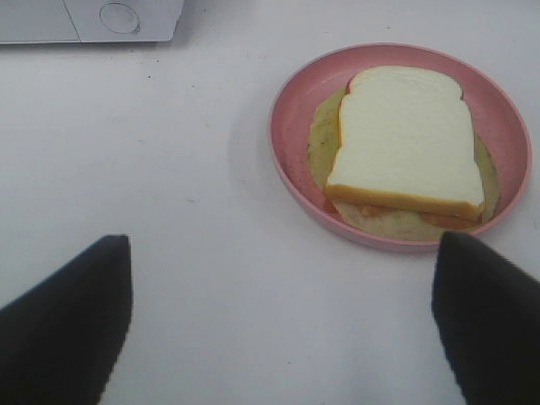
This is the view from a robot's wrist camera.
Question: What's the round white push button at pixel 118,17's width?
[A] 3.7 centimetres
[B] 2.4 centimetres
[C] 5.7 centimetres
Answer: A

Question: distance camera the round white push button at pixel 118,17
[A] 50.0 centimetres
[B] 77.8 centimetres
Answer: A

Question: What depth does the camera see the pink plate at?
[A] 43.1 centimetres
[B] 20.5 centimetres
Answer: A

